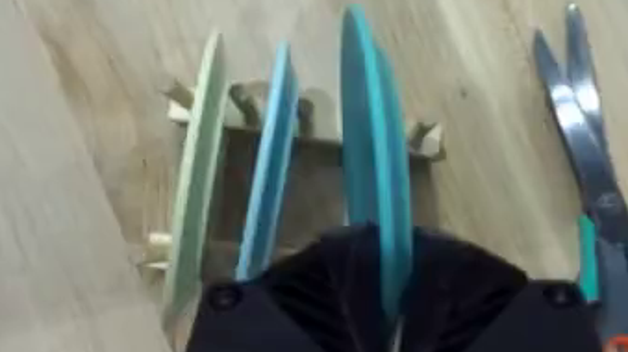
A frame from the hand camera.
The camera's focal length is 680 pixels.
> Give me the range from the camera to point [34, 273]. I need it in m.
0.334 m from the camera.
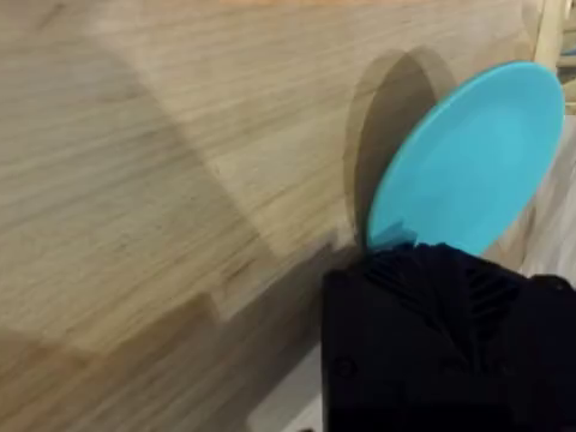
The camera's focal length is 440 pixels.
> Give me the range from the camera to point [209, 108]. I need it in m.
0.117 m from the camera.
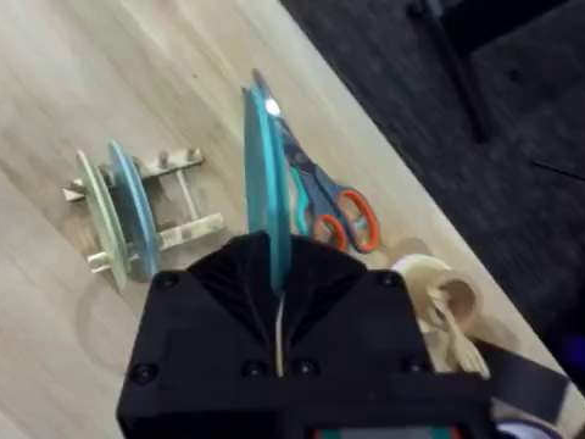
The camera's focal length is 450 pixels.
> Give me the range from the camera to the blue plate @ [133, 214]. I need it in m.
0.316 m from the camera.
